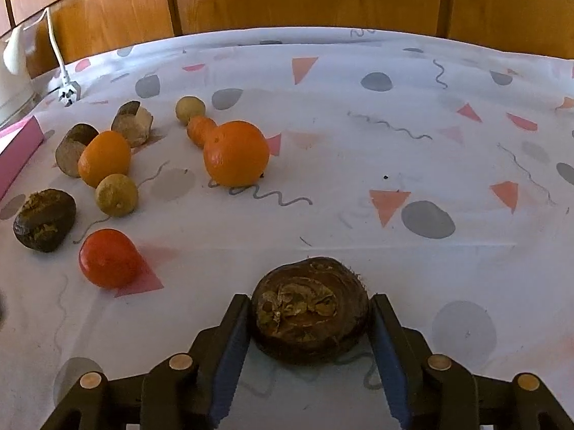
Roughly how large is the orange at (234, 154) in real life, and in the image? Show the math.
Actual size ~ 3.7 cm
Opposite edges: (203, 154), (269, 154)
Size in pixels = 269 - 203 = 66 px
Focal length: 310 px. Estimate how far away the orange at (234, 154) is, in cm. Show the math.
Distance from the camera = focal length * actual size / size in pixels = 310 * 3.7 / 66 = 17.4 cm
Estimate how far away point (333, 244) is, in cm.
15.0
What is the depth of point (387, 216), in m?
0.16
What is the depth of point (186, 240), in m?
0.15
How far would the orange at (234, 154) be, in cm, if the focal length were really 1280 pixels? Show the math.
Distance from the camera = focal length * actual size / size in pixels = 1280 * 3.7 / 66 = 71.8 cm
